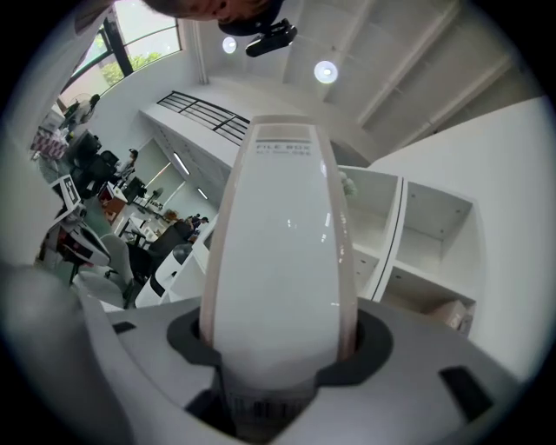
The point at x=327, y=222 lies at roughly 0.073 metres from the camera.
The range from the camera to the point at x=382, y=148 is 3.165 metres.
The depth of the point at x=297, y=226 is 0.074 metres.
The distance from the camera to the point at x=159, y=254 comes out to 1.293 metres.
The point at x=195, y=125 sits 2.207 metres from the camera.
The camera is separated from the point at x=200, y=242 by 0.573 metres.
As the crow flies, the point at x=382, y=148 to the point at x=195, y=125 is 5.235 metres.
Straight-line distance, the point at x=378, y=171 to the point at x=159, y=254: 2.134 metres.
